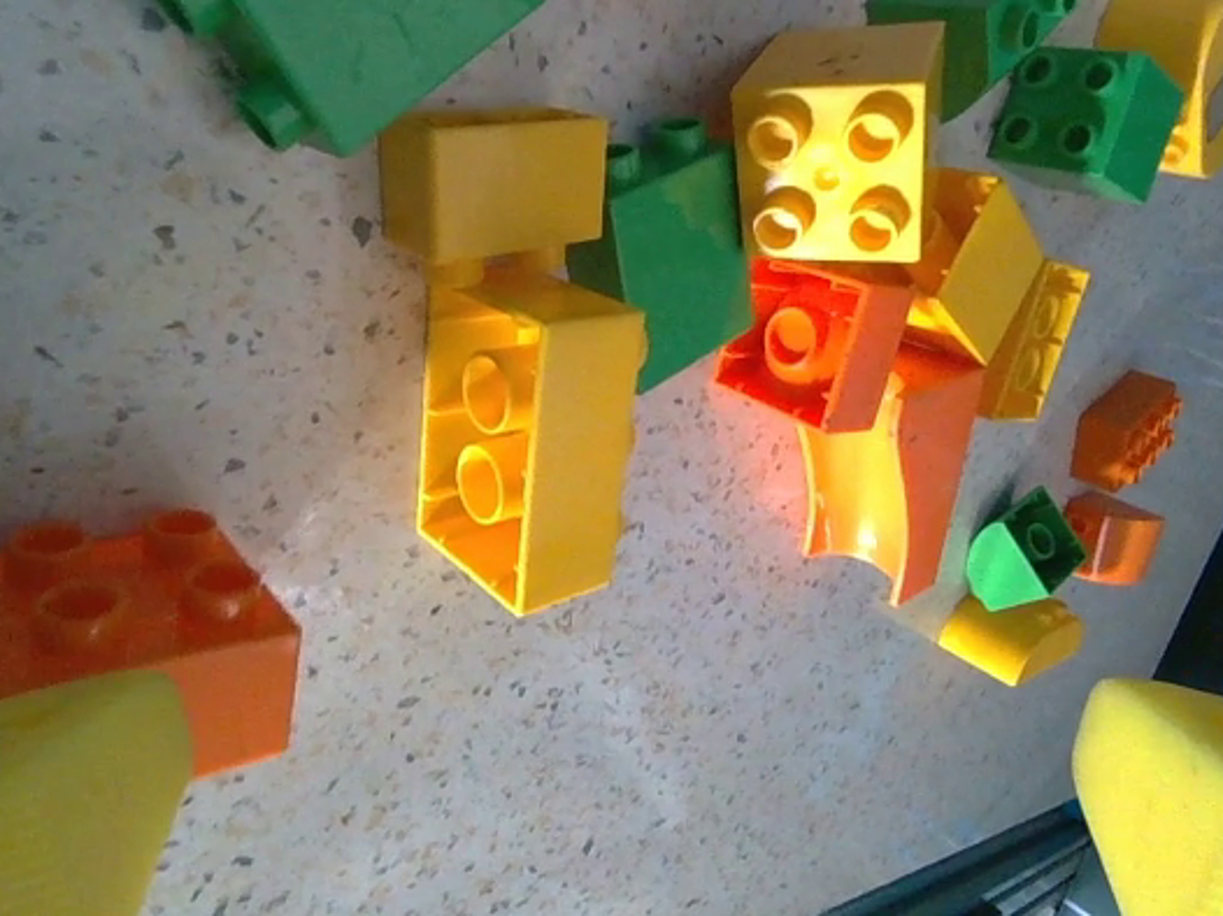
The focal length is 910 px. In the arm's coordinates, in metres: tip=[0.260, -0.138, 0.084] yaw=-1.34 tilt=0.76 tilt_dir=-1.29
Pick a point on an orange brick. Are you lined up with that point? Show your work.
Orange brick: pixel (70, 612)
Spot straight below the gripper: (308, 462)
Error right in the picture ≈ -0.039 m
Error up in the picture ≈ 0.002 m
Picture right, in the arm's axes = (cos(yaw), sin(yaw)) = (cos(-1.34), sin(-1.34)) = (0.229, -0.973)
Picture up, in the arm's axes = (-sin(yaw), cos(yaw)) = (0.973, 0.229)
Move = error right × picture right + error up × picture up = -0.039 × (0.229, -0.973) + 0.002 × (0.973, 0.229) = (-0.007, 0.038) m
Goal = tip + move = (0.260, -0.138) + (-0.007, 0.038) = (0.253, -0.100) m
Length of the move = √((-0.007)² + 0.038²) = 0.039 m
Lined up (within 0.02 m)? 0.039 ≥ 0.02, so no
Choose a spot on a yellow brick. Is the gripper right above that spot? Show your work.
Yellow brick: pixel (524, 438)
Spot straight below the gripper: (308, 462)
Error right in the picture ≈ 0.024 m
Error up in the picture ≈ 0.005 m
Picture right, in the arm's axes = (cos(yaw), sin(yaw)) = (cos(-1.34), sin(-1.34)) = (0.229, -0.973)
Picture up, in the arm's axes = (-sin(yaw), cos(yaw)) = (0.973, 0.229)
Move = error right × picture right + error up × picture up = 0.024 × (0.229, -0.973) + 0.005 × (0.973, 0.229) = (0.010, -0.022) m
Goal = tip + move = (0.260, -0.138) + (0.010, -0.022) = (0.270, -0.160) m
Length of the move = √(0.010² + (-0.022)²) = 0.024 m
Lined up (within 0.02 m)? 0.024 ≥ 0.02, so no
